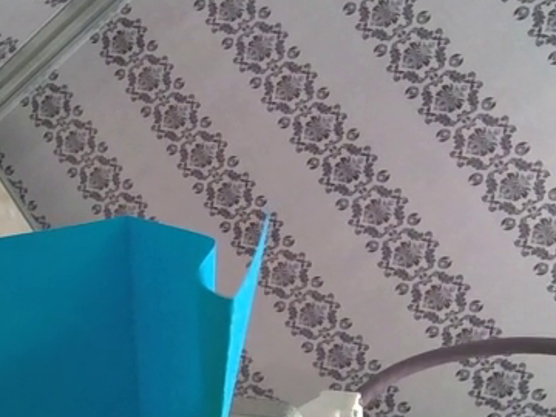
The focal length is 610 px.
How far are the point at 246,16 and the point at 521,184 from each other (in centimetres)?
35.0

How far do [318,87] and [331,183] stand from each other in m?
0.11

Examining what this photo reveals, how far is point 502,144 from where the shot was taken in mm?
666

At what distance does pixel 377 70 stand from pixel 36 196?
1.480ft

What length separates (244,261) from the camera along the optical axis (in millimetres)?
727

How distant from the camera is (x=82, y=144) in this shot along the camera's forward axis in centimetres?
75.0

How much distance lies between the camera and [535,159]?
661 millimetres

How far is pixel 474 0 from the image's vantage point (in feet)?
2.17

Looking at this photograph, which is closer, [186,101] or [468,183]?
[468,183]

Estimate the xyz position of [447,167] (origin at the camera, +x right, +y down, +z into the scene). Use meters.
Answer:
(0.179, -0.043, 0.678)

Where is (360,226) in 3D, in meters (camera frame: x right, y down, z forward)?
(0.091, 0.020, 0.699)

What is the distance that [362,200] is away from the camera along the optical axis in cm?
69.7

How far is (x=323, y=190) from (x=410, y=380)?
236 mm

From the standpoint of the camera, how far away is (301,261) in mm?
715

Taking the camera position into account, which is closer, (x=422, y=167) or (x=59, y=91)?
(x=422, y=167)

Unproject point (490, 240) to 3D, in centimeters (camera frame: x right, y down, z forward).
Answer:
(22.4, 3.4, 67.5)

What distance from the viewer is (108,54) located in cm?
73.5

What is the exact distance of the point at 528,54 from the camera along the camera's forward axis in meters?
0.66

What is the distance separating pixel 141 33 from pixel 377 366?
0.48 m

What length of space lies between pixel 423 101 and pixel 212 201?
26.2 centimetres
